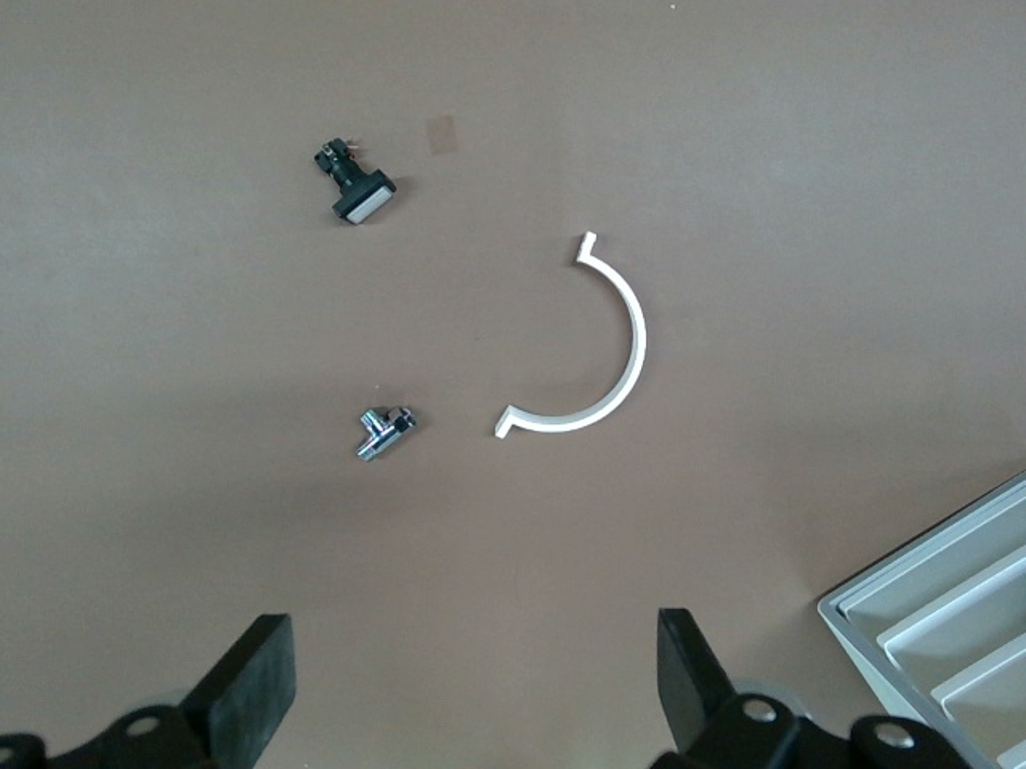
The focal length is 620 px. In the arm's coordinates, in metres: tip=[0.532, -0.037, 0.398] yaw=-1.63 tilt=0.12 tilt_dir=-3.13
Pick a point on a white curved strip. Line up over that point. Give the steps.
White curved strip: at (515, 417)
Going straight down, the gripper lands at: (502, 366)
Offset right in the image ≈ 0.011 m
Offset up in the image ≈ -0.044 m
Image right, in the arm's axes = (cos(yaw), sin(yaw)) = (cos(-1.63), sin(-1.63)) = (-0.059, -0.998)
Image up, in the arm's axes = (-sin(yaw), cos(yaw)) = (0.998, -0.059)
Move = offset right × image right + offset up × image up = 0.011 × (-0.059, -0.998) + (-0.044) × (0.998, -0.059) = (-0.045, -0.008) m
Goal = tip + move = (0.532, -0.037) + (-0.045, -0.008) = (0.487, -0.045) m
Length of the move = √((-0.045)² + (-0.008)²) = 0.046 m
Lined up before the move (within 0.02 m)? 0.046 ≥ 0.02, so no
